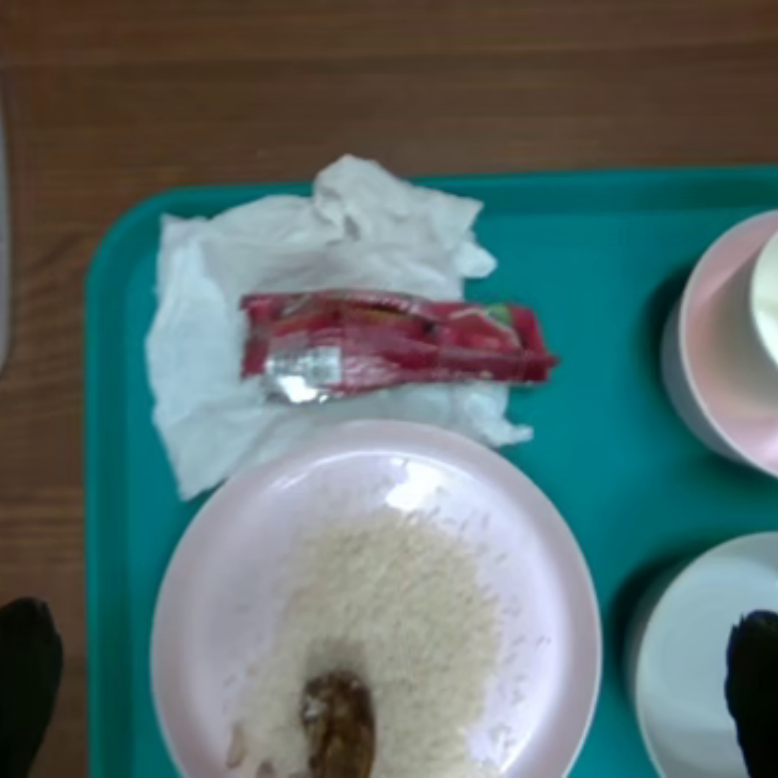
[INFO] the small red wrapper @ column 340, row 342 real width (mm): 39
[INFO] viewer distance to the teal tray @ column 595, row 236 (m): 0.345
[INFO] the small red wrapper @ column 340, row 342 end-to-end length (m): 0.128
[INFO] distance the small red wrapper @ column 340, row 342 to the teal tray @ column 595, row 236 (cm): 14.3
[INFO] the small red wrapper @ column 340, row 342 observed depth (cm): 29.2
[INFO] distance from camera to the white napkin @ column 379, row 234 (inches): 12.1
